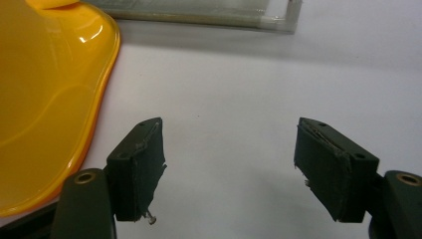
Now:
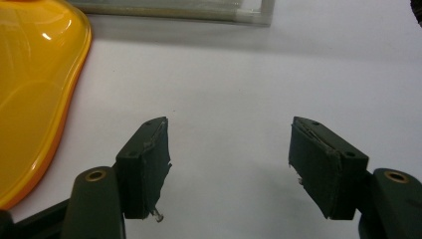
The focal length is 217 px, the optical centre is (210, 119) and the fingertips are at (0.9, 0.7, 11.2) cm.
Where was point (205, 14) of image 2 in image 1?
[229, 20]
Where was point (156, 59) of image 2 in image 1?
[181, 64]
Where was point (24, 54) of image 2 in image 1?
[65, 58]
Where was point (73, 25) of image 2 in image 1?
[104, 30]
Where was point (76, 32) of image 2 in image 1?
[106, 37]
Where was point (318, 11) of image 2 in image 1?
[345, 18]
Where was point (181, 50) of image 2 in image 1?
[205, 56]
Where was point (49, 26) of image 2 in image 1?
[84, 31]
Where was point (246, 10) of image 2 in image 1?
[270, 17]
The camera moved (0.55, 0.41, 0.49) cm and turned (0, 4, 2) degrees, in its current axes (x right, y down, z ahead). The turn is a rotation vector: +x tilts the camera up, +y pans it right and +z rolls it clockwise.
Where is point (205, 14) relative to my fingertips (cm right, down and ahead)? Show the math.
Match in image 1: (229, 20)
Lens distortion: small
With the camera's turn undone = (229, 20) rotated by (0, -4, -2) degrees = (210, 20)
Parallax in y = 20 - 14 = 6 px, too small to triangulate
Depth ~ 20.7 cm
Right of the camera = (x - centre x) * depth / focal length = (205 - 210) * 20.7 / 217 = -0.5 cm
Down from the camera = (y - centre y) * depth / focal length = (14 - 119) * 20.7 / 217 = -10.0 cm
Offset = (right, down, depth) - fingertips = (-0.5, -10.0, 20.7) - (0.9, 0.7, 11.2) = (-1.4, -10.7, 9.5) cm
Between the fingers? no
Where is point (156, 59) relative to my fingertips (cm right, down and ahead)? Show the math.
Match in image 1: (181, 64)
Lens distortion: small
With the camera's turn undone = (181, 64) rotated by (0, -4, -2) degrees = (163, 65)
Parallax in x = 163 - 156 = 7 px, too small to triangulate
Depth ~ 18.6 cm
Right of the camera = (x - centre x) * depth / focal length = (156 - 210) * 18.6 / 217 = -4.6 cm
Down from the camera = (y - centre y) * depth / focal length = (59 - 119) * 18.6 / 217 = -5.1 cm
Offset = (right, down, depth) - fingertips = (-4.6, -5.1, 18.6) - (0.9, 0.7, 11.2) = (-5.5, -5.8, 7.4) cm
Between the fingers? no
